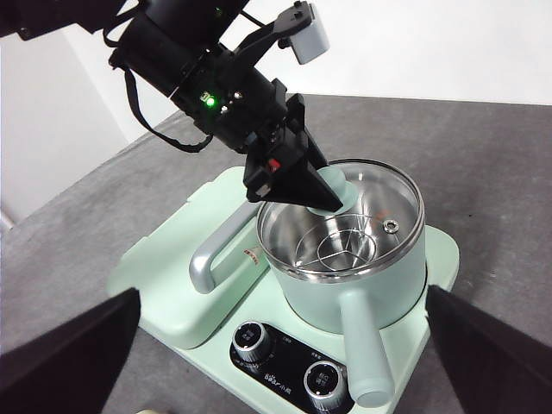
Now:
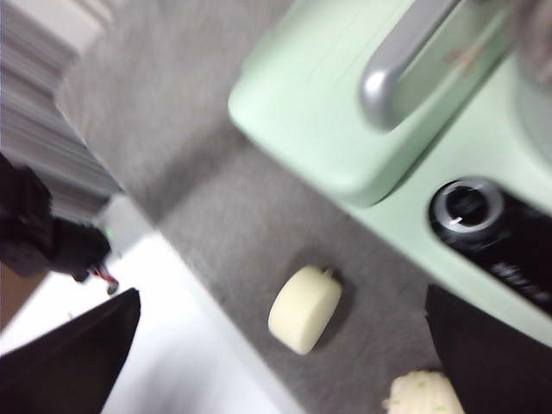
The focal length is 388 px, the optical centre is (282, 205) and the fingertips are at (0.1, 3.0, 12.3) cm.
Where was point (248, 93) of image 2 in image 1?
[122, 277]
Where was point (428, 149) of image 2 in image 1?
[234, 309]
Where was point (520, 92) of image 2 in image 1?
[276, 272]
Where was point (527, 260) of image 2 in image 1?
[282, 369]
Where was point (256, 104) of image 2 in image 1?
[127, 282]
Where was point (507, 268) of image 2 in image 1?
[270, 376]
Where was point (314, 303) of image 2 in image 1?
out of view
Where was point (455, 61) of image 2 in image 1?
[248, 255]
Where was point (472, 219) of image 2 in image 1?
[250, 343]
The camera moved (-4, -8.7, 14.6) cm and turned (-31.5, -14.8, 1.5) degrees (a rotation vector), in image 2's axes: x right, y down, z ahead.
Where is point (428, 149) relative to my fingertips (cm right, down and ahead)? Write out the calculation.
In image 1: (234, 309)
Lens distortion: small
With the camera's turn undone = (234, 309) rotated by (31.5, 14.8, -1.5) degrees = (337, 89)
Shift in x = 337 - 428 = -91 px
Pixels from centre = 337 - 282 = 55 px
Depth = (focal length * move right - pixels from centre * move ahead) / shift = (388 * (-4) - 55 * 14.6) / (-91) = (-1552 - 803) / (-91) = -2355 / (-91) = 25.9 cm
Right of the camera = (x - centre x) * depth / focal length = (428 - 282) * 25.9 / 388 = 9.7 cm
Down from the camera = (y - centre y) * depth / focal length = (149 - 205) * 25.9 / 388 = -3.7 cm
Offset = (right, down, depth) - fingertips = (9.7, -3.7, 25.9) - (0.1, 3.0, 12.3) = (9.6, -6.7, 13.6) cm
Between the fingers? no
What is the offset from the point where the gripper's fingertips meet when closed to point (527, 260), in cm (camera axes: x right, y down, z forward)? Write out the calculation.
In image 1: (282, 369)
Lens distortion: small
With the camera's turn undone = (282, 369) rotated by (31.5, 14.8, -1.5) degrees = (385, 145)
Shift in x = 385 - 527 = -142 px
Pixels from centre = 385 - 282 = 103 px
Depth = (focal length * move right - pixels from centre * move ahead) / shift = (388 * (-4) - 103 * 14.6) / (-142) = (-1552 - 1503.8) / (-142) = -3055.8 / (-142) = 21.5 cm
Right of the camera: about 13.4 cm
Down from the camera: about 3.0 cm
Offset = (right, down, depth) - fingertips = (13.4, 3.0, 21.5) - (0.1, 3.0, 12.3) = (13.3, 0.0, 9.2) cm
Between the fingers? no
